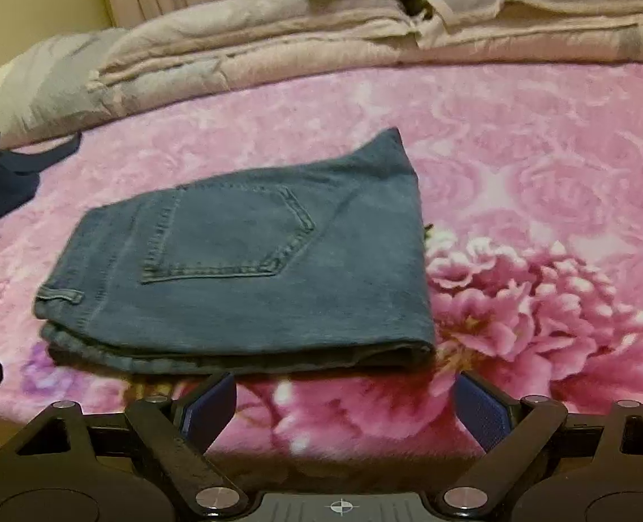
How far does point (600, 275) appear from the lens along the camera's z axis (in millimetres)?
275

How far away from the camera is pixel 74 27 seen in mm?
1604

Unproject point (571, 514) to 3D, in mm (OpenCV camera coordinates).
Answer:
(37, 37, 46)

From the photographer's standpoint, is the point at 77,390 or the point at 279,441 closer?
the point at 279,441

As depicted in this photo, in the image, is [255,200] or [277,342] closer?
[277,342]

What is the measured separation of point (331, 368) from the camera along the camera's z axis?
26.2cm

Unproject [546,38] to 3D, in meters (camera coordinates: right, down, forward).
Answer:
(0.437, -0.448, 0.666)

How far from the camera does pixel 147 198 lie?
1.241 ft

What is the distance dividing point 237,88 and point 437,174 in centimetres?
55.6

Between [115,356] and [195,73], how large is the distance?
0.71 meters

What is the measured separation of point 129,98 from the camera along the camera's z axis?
2.739ft

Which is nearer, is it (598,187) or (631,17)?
(598,187)

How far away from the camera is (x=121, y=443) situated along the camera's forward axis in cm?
8.0

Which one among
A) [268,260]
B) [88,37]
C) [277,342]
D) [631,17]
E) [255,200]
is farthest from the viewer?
[88,37]

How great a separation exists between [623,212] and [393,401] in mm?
293

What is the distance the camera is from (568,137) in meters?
0.46

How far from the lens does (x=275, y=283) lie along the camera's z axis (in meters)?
0.29

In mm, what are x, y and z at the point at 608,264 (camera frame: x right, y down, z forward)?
(230, 1, 283)

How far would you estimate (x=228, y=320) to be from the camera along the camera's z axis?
10.65 inches

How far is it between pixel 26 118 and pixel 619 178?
1.28 metres

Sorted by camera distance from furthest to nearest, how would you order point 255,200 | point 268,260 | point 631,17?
1. point 631,17
2. point 255,200
3. point 268,260

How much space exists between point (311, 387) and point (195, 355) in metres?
0.08

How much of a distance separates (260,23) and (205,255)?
2.183 ft
